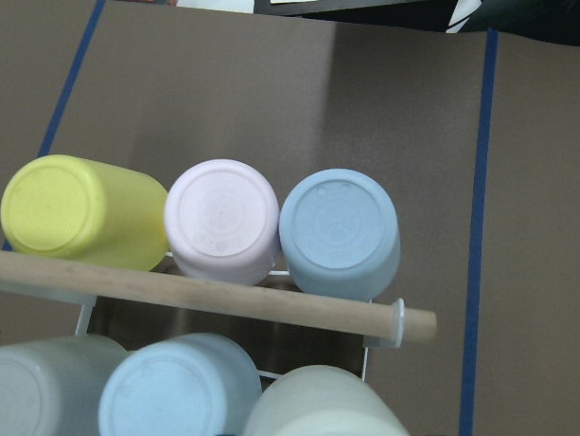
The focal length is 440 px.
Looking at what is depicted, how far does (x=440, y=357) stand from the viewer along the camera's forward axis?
1.117 feet

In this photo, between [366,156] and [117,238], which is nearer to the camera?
[117,238]

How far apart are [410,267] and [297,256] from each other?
0.181 m

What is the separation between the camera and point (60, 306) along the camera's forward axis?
37.1cm

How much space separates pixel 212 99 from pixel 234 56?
0.052 meters

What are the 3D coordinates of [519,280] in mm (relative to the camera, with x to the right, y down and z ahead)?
(186, 50, 353)

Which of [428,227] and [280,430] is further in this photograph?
[428,227]

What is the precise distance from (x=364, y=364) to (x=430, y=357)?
52 millimetres

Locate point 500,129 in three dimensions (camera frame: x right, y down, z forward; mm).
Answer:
(189, -80, 393)

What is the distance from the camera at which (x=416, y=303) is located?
0.353m

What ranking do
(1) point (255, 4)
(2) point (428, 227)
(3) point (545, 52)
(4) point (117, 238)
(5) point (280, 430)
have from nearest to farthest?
(5) point (280, 430) < (4) point (117, 238) < (2) point (428, 227) < (3) point (545, 52) < (1) point (255, 4)

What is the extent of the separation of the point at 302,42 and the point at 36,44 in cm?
27.6

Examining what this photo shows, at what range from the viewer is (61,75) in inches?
17.31

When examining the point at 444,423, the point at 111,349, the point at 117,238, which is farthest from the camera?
the point at 444,423

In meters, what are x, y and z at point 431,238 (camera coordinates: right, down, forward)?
(0.120, 0.017, 0.368)

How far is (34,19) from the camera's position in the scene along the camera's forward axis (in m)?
0.463

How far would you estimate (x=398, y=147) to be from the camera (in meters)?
0.394

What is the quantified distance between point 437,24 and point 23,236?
485 mm

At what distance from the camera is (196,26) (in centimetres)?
44.7

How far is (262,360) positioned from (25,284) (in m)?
0.194

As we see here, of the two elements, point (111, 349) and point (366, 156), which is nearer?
point (111, 349)

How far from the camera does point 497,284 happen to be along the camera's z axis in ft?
1.160

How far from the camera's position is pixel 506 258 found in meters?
0.359
